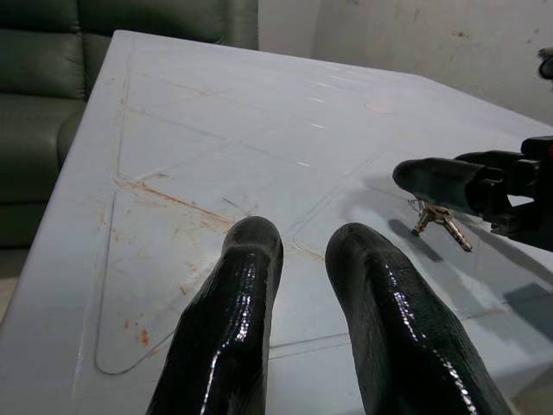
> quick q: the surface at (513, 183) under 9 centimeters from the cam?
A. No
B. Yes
A
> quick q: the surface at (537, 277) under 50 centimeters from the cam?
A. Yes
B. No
A
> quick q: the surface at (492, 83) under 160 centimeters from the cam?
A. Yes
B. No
A
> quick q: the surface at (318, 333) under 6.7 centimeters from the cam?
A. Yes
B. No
B
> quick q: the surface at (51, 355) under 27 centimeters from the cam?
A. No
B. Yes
B
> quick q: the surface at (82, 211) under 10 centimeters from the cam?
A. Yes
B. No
B
